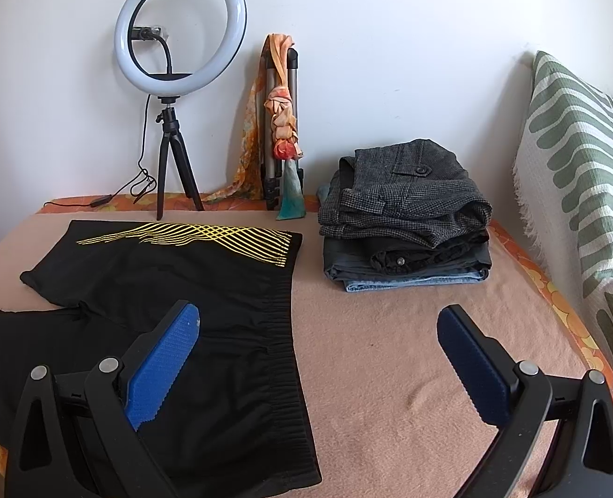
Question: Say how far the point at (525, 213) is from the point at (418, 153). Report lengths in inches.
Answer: 11.1 inches

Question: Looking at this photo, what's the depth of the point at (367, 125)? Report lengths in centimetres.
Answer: 52.4 centimetres.

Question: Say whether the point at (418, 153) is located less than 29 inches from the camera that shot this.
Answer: Yes

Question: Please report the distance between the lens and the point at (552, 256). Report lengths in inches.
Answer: The point at (552, 256) sits about 15.8 inches away.

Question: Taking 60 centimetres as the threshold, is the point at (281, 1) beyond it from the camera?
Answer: No

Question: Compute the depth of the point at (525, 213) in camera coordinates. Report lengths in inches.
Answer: Looks like 18.4 inches.

